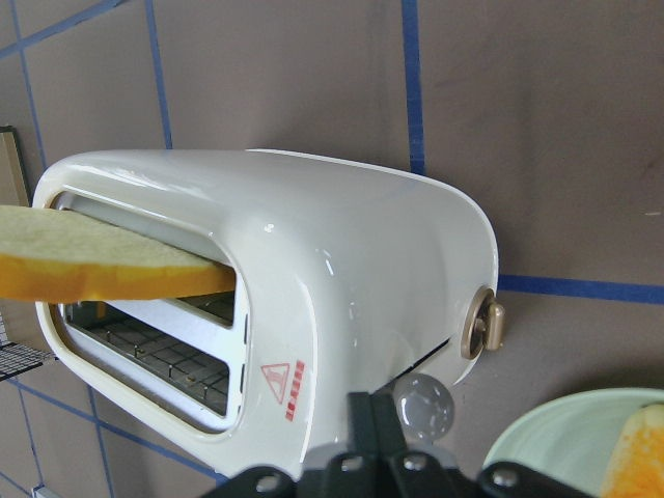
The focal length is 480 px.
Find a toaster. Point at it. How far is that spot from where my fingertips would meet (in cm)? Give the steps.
Where the fingertips would meet: pixel (369, 422), depth: about 16.0 cm
Toaster: pixel (363, 264), depth: about 17.2 cm
Forward = object depth - fingertip depth = 17.2 - 16.0 = 1.2 cm
Right of the fingertips: about -0.1 cm
Down from the fingertips: about -5.2 cm
Total distance = sqrt(forward^2 + right^2 + down^2) = sqrt(1.2^2 + (-0.1)^2 + (-5.2)^2) = 5.3 cm
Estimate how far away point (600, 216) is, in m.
0.25
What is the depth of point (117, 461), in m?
0.64
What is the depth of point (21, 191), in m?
0.61
